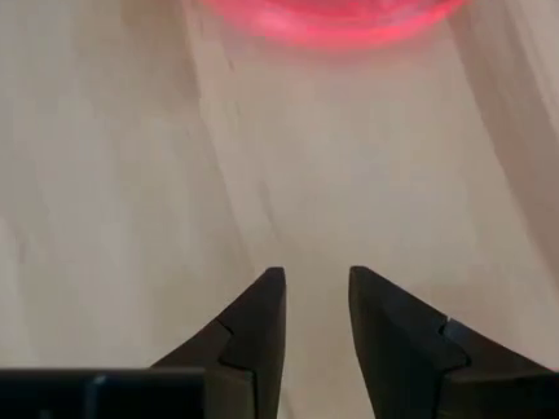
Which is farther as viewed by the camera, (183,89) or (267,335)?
(183,89)

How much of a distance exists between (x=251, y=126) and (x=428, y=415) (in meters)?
0.13

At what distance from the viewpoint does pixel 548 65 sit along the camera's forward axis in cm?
17.6

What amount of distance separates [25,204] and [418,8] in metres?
0.19

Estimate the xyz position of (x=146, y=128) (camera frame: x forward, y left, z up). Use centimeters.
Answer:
(17.6, 5.6, 3.4)

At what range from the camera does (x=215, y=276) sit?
0.553 ft

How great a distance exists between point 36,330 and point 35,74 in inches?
4.23

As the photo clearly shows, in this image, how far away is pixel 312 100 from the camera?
0.578 ft

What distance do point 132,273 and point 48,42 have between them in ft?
0.35

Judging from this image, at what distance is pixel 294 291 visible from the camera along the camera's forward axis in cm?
16.7

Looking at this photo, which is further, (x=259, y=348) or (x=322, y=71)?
(x=322, y=71)

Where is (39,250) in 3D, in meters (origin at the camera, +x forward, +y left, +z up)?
(0.170, 0.098, -0.017)

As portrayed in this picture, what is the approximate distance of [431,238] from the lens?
0.17m

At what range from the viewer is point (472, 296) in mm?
166

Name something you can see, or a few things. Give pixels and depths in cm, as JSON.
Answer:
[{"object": "pink plate", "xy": [333, 0], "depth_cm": 18.1}]

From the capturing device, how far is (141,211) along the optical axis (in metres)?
0.17

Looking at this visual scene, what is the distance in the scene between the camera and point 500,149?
0.566ft
